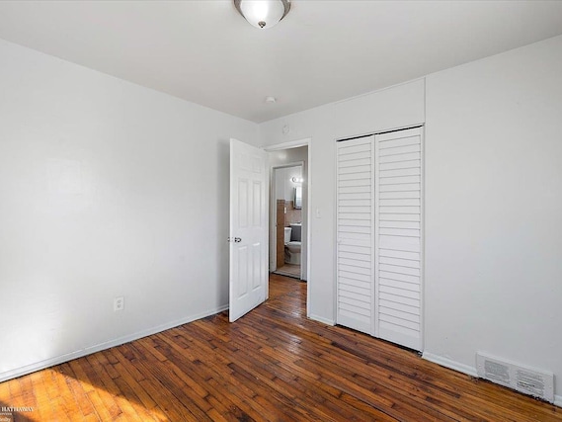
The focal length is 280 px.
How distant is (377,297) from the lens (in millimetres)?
2748

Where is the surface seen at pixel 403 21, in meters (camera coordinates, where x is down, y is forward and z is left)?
(-1.19, 1.74, -0.77)

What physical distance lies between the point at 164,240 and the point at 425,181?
259cm

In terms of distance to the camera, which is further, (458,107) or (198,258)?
(198,258)

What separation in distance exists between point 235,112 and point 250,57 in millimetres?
1291

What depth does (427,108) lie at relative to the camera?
2416mm

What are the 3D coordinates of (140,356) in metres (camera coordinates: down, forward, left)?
(1.24, 2.37, 1.20)

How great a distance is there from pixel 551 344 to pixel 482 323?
0.38 meters

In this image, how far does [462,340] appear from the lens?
2214 millimetres

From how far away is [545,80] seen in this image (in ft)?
6.26

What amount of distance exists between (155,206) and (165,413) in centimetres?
180

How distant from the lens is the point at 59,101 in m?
2.24

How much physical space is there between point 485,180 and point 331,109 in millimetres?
1646

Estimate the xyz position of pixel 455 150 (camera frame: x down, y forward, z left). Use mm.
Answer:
(-492, 2267, -1430)

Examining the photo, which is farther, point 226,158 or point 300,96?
point 226,158

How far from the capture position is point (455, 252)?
2.26m

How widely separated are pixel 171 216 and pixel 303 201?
294cm

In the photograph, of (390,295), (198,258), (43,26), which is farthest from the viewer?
(198,258)

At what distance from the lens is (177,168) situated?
2998 mm

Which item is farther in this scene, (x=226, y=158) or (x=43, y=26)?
(x=226, y=158)

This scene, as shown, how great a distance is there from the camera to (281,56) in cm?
215

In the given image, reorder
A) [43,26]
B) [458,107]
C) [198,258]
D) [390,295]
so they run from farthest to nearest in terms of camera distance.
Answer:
[198,258]
[390,295]
[458,107]
[43,26]

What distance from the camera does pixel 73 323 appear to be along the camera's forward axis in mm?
2303
